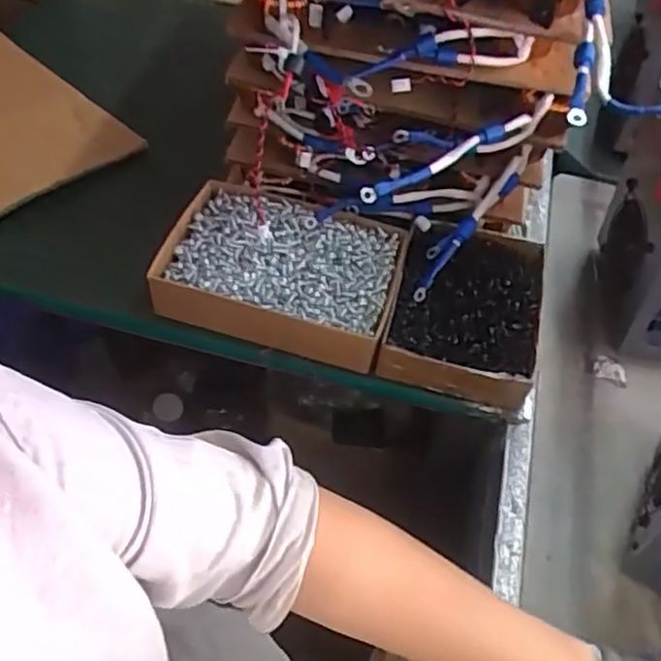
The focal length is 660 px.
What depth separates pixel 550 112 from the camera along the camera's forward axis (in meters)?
0.554

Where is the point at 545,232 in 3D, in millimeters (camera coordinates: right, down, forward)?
(244, -112, 750)

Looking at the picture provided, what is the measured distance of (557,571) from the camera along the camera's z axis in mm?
492

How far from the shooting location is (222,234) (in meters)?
0.616

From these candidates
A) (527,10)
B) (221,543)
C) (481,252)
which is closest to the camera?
(221,543)

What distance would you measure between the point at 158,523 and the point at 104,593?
42 millimetres

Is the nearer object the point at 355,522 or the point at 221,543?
the point at 221,543

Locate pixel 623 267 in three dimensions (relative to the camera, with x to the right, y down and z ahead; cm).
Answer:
(27.8, -5.9, 62.5)

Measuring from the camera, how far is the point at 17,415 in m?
0.272

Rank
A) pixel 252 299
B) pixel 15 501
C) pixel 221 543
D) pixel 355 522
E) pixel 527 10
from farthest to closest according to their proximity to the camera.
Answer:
pixel 252 299
pixel 527 10
pixel 355 522
pixel 221 543
pixel 15 501

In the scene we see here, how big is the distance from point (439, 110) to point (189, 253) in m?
0.257

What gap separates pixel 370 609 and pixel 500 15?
0.438 m

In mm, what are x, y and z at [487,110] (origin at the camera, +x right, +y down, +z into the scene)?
(136, -191, 575)

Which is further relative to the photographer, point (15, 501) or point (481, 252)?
point (481, 252)

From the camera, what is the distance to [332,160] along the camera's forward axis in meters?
0.626

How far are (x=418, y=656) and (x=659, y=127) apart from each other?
0.584 m

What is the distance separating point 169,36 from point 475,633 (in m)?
0.839

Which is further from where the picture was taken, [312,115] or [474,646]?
[312,115]

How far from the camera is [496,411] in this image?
0.572 meters

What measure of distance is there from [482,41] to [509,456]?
337mm

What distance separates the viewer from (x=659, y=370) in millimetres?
609

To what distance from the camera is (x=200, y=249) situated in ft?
2.003

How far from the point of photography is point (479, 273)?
62.4 cm
